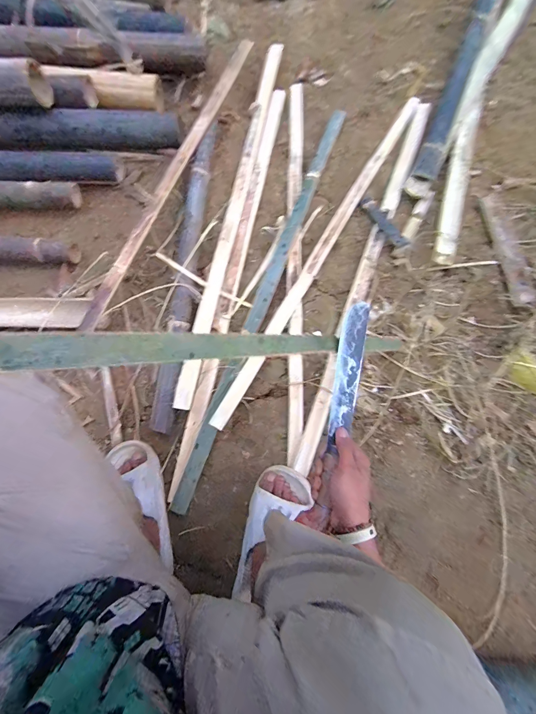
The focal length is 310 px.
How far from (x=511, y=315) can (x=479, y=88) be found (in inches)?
28.16

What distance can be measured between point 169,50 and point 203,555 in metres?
1.197

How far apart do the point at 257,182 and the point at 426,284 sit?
480 millimetres

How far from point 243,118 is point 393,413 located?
84.3cm

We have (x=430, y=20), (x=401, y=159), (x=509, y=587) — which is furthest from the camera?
(x=430, y=20)

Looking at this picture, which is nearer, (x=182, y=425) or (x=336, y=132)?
(x=182, y=425)

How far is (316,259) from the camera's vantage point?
0.717m

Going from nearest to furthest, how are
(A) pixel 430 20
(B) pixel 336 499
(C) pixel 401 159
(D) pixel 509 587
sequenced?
(B) pixel 336 499 < (D) pixel 509 587 < (C) pixel 401 159 < (A) pixel 430 20

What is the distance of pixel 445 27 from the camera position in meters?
1.017

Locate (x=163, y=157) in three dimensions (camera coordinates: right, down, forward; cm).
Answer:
(-26.4, -50.5, 79.2)

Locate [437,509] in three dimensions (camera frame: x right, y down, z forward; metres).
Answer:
(0.321, 0.288, 0.593)

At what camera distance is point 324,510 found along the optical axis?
427mm

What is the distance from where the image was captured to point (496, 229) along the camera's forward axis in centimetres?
77.6

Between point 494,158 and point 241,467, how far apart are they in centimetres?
105.8

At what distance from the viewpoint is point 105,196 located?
784mm

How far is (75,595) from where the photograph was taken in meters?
0.301

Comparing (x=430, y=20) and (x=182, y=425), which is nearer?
(x=182, y=425)

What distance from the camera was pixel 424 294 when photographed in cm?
72.8

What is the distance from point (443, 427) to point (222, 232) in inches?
25.06

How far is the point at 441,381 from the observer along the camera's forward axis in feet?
2.108

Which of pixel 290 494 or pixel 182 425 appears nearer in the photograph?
pixel 290 494

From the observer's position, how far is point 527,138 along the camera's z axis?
88.5 centimetres

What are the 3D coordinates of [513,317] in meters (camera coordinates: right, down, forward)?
(0.557, -0.090, 0.711)
